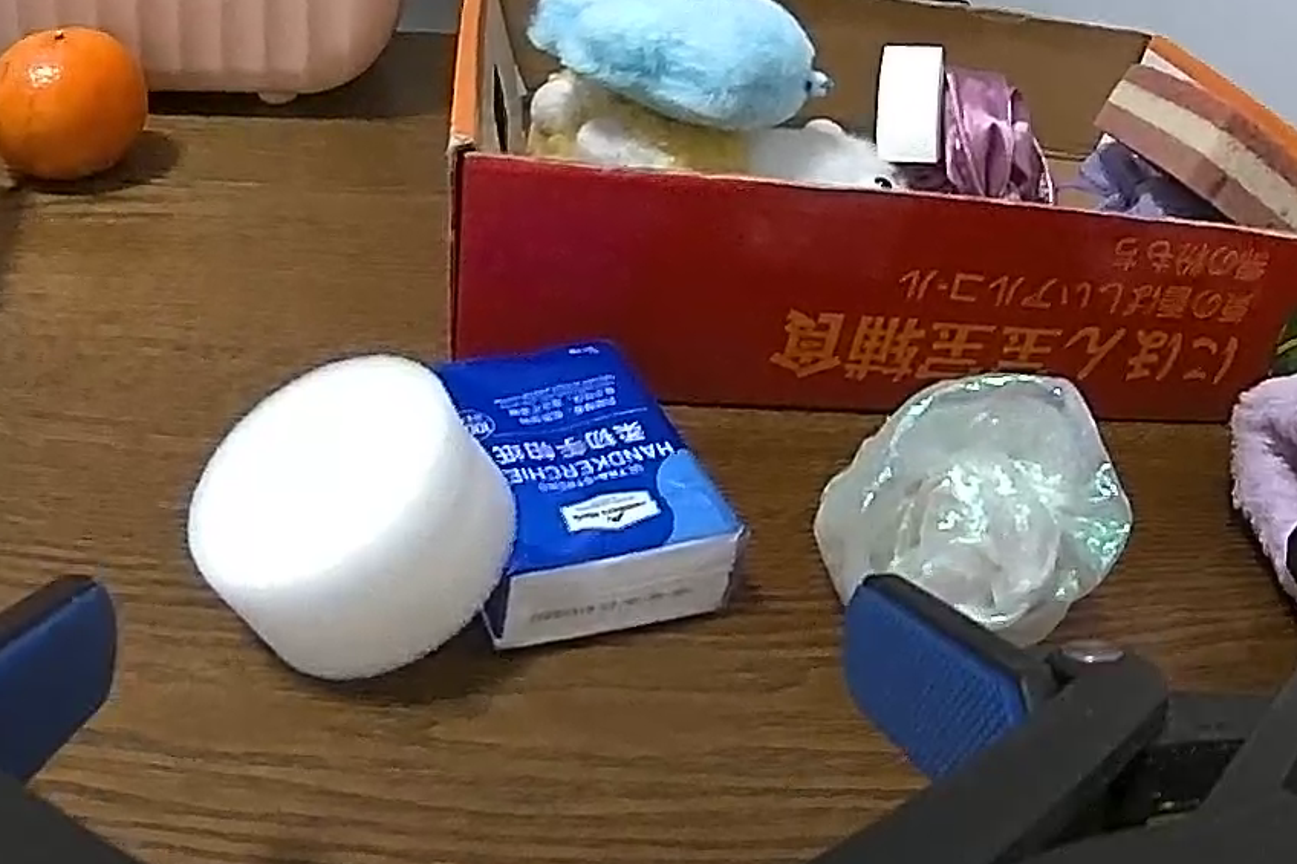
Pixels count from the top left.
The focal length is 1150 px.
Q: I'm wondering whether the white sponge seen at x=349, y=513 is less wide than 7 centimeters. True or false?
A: true
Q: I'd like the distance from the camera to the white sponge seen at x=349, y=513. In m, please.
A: approx. 0.205 meters
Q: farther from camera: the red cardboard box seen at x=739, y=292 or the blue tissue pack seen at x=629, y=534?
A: the red cardboard box
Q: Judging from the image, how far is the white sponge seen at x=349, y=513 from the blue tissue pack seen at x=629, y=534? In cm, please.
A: approx. 5.9 centimeters
